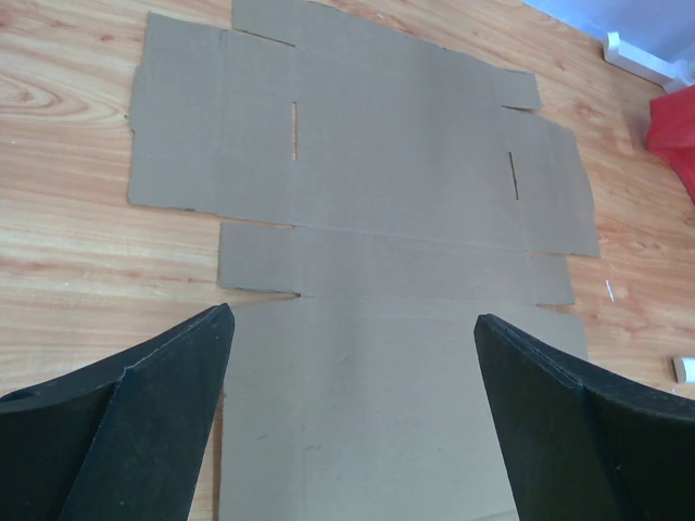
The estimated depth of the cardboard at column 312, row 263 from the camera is 348 mm.
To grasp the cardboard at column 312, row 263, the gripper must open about 55 mm.
